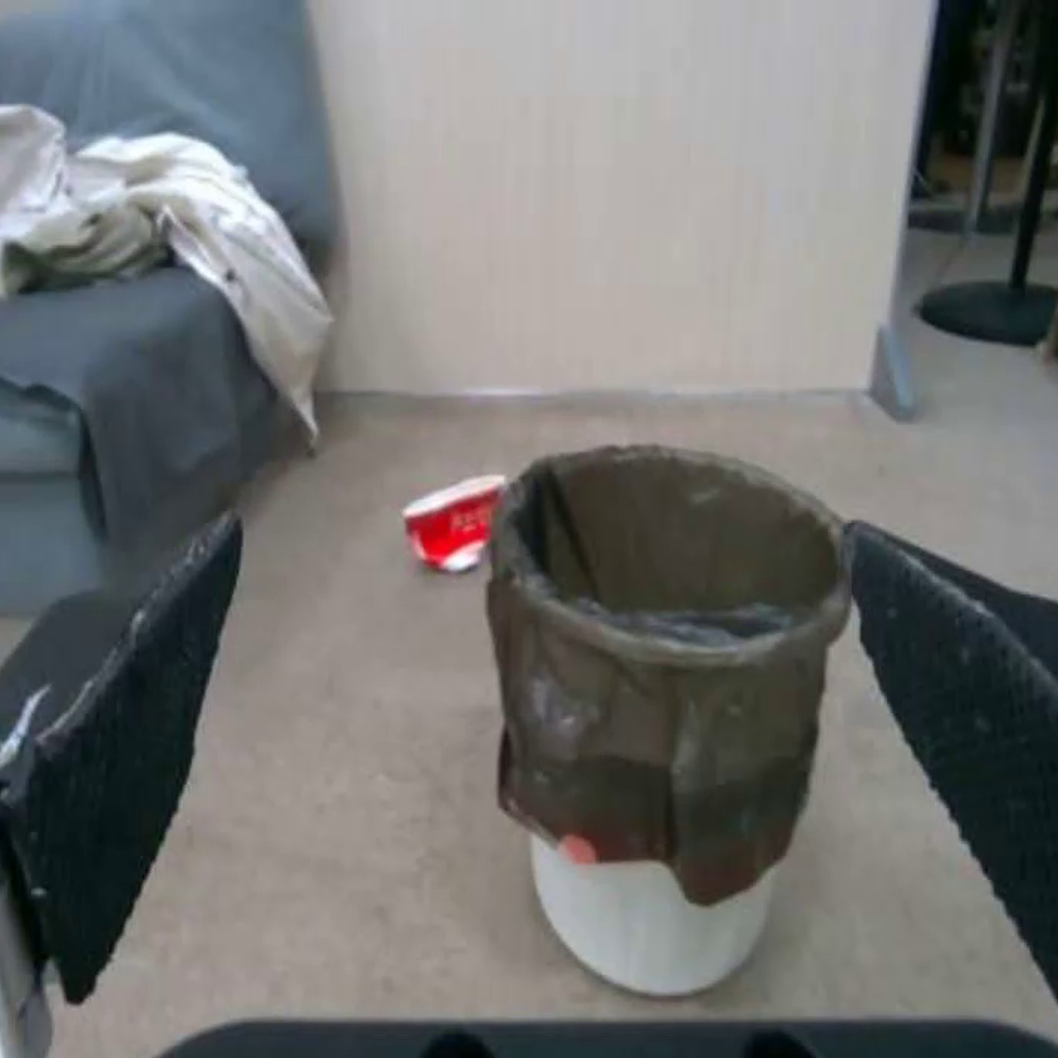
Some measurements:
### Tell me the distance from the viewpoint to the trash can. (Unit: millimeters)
639 millimeters

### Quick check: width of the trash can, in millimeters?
201 millimeters

